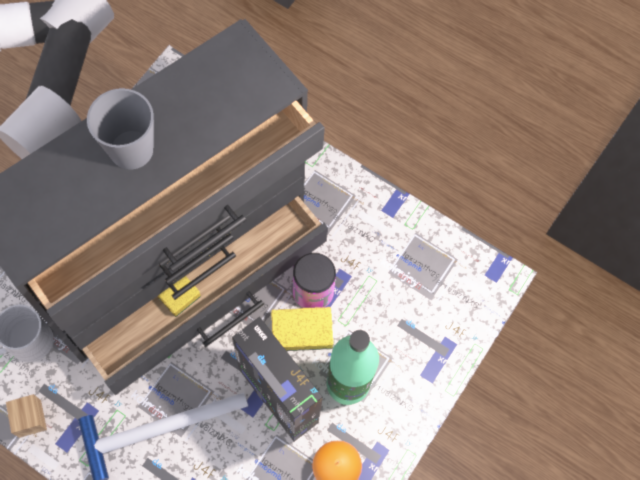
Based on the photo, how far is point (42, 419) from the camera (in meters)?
1.612

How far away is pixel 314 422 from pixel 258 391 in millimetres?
108

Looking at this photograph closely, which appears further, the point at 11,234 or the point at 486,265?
the point at 486,265

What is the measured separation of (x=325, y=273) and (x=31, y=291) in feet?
1.639

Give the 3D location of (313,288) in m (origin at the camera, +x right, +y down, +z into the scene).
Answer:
(-0.011, 0.082, 1.615)

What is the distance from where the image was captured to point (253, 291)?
1.694 meters

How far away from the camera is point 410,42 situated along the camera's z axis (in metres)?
3.018

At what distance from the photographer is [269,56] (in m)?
1.402

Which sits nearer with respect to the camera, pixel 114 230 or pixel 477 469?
pixel 114 230

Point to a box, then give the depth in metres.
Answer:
(277, 379), 1.440 metres

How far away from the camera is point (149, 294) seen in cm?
158.6

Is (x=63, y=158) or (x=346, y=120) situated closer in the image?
(x=63, y=158)

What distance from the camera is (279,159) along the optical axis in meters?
1.360

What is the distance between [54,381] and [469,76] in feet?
5.856

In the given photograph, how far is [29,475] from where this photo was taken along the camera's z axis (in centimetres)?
251.5

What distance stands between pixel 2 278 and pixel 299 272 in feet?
1.792

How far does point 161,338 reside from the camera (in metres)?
1.618

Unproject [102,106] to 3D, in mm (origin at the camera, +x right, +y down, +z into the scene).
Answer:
(-291, -179, 1277)

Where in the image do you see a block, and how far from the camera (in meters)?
(26, 416), 1.583 meters
